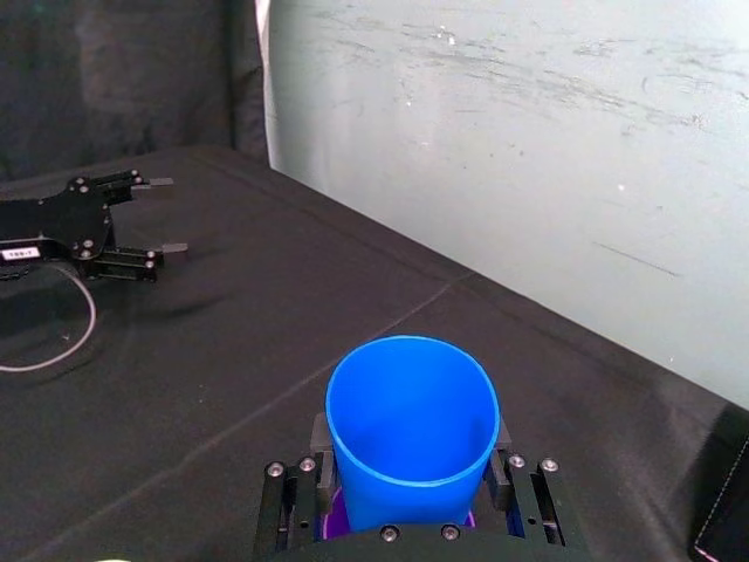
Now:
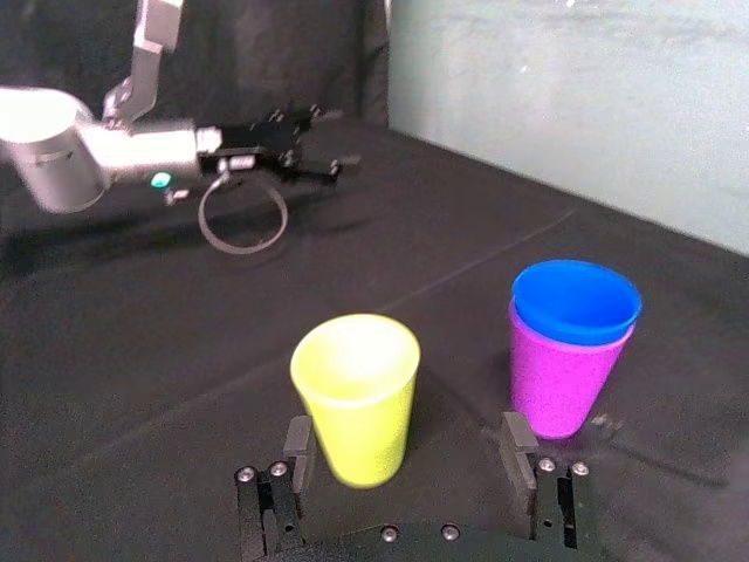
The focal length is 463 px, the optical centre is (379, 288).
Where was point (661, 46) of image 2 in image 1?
[538, 97]
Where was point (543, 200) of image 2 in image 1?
[419, 268]
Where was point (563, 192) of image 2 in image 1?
[441, 257]
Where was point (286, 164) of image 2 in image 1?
[83, 257]
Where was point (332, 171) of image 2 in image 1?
[148, 264]
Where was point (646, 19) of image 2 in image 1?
[523, 69]
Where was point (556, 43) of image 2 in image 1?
[439, 82]
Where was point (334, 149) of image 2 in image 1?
[192, 191]
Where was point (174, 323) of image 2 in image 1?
out of view
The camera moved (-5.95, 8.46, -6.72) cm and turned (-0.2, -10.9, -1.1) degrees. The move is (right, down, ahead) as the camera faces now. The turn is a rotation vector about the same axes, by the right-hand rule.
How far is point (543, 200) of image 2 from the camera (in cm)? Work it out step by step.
Same point in image 1: (419, 268)
Lens distortion: small
Corrected for the turn = (419, 268) rotated by (0.2, 10.9, 1.1) degrees = (511, 267)
Parallax in y = 267 - 200 = 67 px
Pixels from centre = 267 - 288 = -21 px
Depth = (focal length * move down - pixels from centre * move ahead) / parallax = (463 * 8.46 - (-21) * (-6.72)) / 67 = (3916.98 - 141.12) / 67 = 3775.86 / 67 = 56.4 cm
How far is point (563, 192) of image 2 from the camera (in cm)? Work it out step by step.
Same point in image 1: (441, 257)
Lens distortion: small
Corrected for the turn = (441, 257) rotated by (0.2, 10.9, 1.1) degrees = (535, 256)
Parallax in y = 256 - 192 = 64 px
Pixels from centre = 256 - 288 = -32 px
Depth = (focal length * move down - pixels from centre * move ahead) / parallax = (463 * 8.46 - (-32) * (-6.72)) / 64 = (3916.98 - 215.04) / 64 = 3701.94 / 64 = 57.8 cm
